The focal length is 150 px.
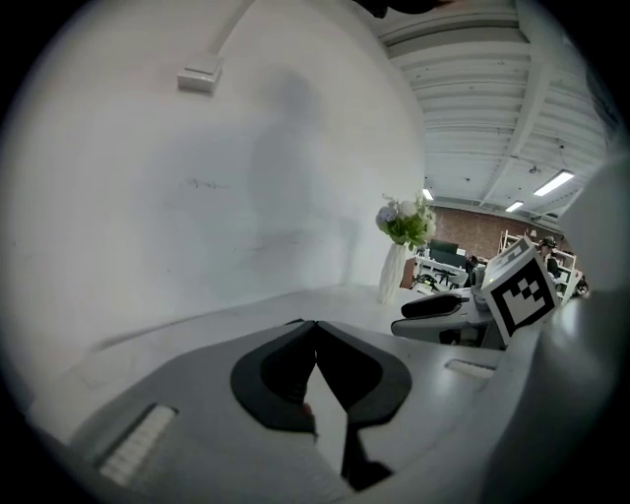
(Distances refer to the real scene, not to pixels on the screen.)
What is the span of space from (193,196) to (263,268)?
0.251 m

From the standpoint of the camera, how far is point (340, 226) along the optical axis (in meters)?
0.580

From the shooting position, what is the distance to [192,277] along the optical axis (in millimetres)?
285

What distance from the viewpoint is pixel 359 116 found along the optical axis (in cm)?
51.1

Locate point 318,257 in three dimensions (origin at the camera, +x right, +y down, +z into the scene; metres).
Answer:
(0.014, 0.025, 0.538)

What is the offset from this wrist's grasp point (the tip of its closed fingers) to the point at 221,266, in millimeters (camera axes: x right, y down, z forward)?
(-235, -15, 218)

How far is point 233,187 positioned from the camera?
30.7 cm

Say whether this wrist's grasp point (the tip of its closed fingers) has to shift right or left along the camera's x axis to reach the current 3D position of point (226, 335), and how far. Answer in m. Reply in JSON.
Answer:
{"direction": "left", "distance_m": 0.200}

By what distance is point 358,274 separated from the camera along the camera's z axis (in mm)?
760

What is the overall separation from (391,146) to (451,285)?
12.064 ft

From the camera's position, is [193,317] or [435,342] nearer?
[435,342]

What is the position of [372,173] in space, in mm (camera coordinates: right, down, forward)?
(286, -380, 655)

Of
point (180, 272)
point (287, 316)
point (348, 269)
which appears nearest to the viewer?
point (180, 272)

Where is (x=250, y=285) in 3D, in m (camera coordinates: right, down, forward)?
(-0.179, 0.099, 0.390)

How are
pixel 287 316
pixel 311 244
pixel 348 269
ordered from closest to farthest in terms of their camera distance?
pixel 287 316 < pixel 311 244 < pixel 348 269

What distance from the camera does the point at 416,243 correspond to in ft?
1.308

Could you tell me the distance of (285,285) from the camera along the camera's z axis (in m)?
0.470

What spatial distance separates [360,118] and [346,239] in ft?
1.843

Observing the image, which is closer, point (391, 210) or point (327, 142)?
point (391, 210)

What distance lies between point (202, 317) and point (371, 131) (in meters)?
0.982

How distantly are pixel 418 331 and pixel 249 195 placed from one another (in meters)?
0.415

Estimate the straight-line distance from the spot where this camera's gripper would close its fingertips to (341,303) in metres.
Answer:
0.388

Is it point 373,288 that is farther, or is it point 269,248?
point 373,288

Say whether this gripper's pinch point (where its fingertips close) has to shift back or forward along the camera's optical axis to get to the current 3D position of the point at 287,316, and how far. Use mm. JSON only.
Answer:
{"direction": "forward", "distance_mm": 263}

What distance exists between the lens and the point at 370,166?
63.5 cm

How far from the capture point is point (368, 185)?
2.142 ft

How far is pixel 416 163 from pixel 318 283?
1473mm
